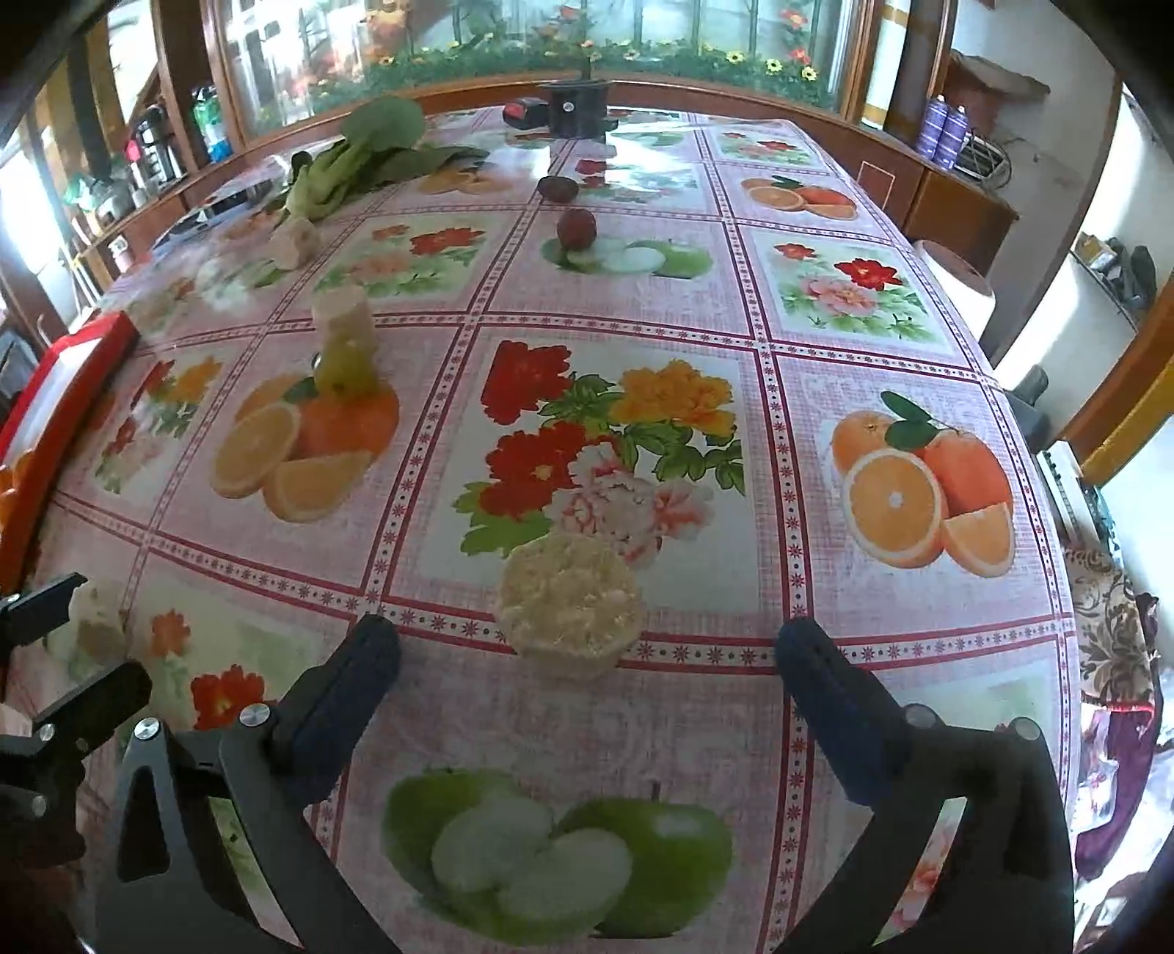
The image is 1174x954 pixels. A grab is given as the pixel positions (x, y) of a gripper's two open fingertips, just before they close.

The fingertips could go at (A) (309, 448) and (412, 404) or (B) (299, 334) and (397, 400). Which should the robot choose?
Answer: B

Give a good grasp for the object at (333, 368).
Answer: [[302, 371], [403, 340]]

